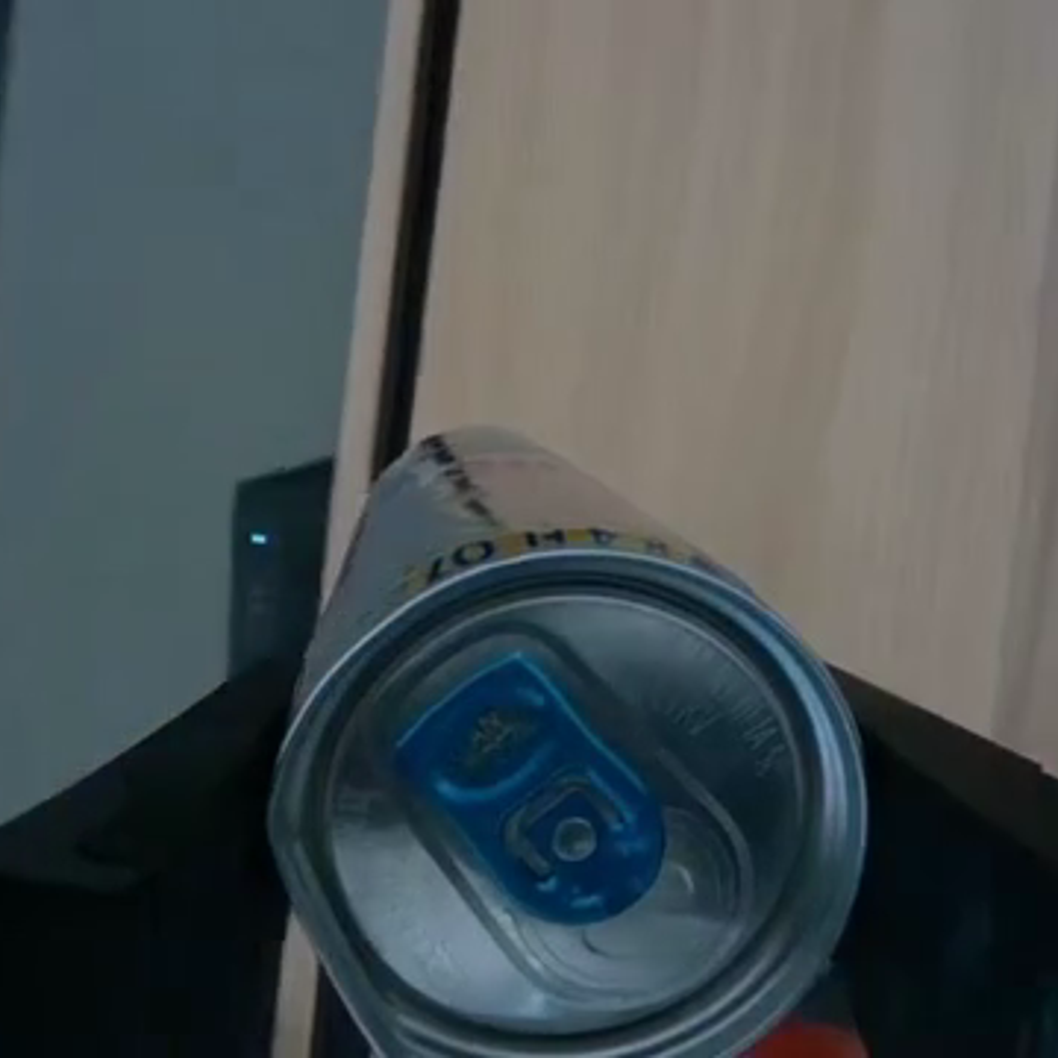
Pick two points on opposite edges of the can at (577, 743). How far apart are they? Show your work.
True span: about 4.8 cm
Opposite edges: (286, 743), (856, 743)
Apparent span = 856 - 286 = 570 px
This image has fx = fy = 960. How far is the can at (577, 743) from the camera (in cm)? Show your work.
Distance from the camera = focal length * true span / apparent span = 960 * 4.8 / 570 = 8.1 cm
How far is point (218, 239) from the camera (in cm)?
135.5
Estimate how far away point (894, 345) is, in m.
0.29
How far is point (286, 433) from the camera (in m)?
1.31
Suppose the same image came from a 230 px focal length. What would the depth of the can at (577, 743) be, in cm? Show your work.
Distance from the camera = focal length * true span / apparent span = 230 * 4.8 / 570 = 1.9 cm
